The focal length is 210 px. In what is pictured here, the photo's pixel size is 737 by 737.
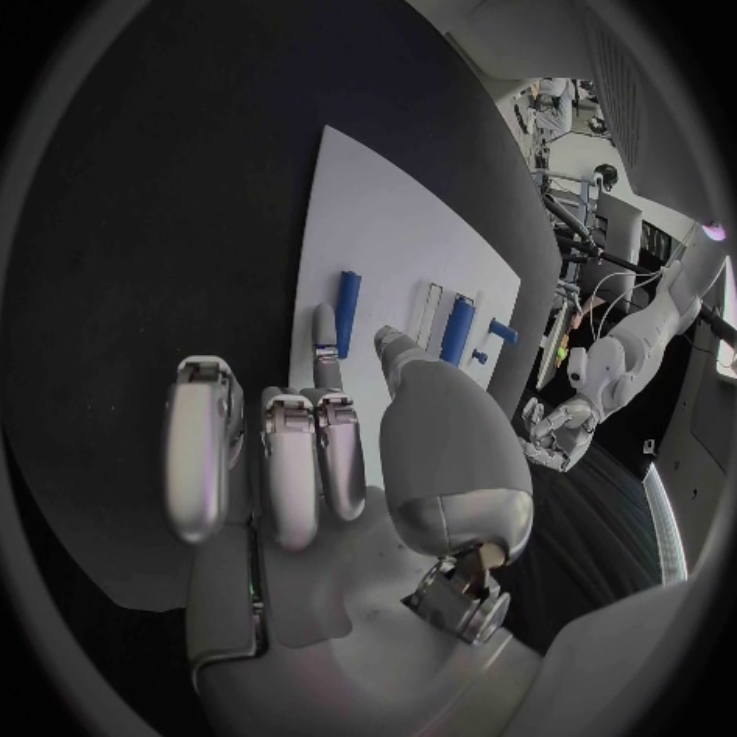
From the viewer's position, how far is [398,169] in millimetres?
134

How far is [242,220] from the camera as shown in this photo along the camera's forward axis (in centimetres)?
9.9

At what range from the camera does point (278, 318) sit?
0.14m

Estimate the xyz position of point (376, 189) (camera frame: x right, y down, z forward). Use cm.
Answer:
(0.6, -10.6, 13.3)

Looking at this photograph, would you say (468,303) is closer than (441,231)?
No

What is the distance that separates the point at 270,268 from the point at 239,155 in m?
0.06

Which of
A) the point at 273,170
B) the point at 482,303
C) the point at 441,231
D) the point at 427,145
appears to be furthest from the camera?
the point at 482,303

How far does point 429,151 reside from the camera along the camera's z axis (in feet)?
0.47

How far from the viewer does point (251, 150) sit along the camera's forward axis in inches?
3.36

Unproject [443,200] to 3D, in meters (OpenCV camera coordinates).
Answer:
(0.073, -0.130, 0.170)

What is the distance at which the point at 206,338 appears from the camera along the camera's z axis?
11.1cm

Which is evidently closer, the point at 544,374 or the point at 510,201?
the point at 510,201

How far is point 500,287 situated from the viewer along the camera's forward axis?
277 millimetres

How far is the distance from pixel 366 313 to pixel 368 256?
0.04 m

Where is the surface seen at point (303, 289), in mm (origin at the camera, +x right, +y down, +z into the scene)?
(-44, -43, 132)

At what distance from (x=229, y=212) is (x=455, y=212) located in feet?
0.66

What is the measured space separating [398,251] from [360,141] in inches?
3.00

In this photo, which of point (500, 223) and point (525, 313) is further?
point (525, 313)

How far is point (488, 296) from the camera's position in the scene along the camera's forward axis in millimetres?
256

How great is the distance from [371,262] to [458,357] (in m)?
0.12

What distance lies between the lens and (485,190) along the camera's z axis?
197mm

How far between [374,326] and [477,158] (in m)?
0.20

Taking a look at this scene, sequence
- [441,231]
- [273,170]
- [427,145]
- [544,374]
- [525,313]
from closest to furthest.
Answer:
[273,170] < [427,145] < [441,231] < [525,313] < [544,374]
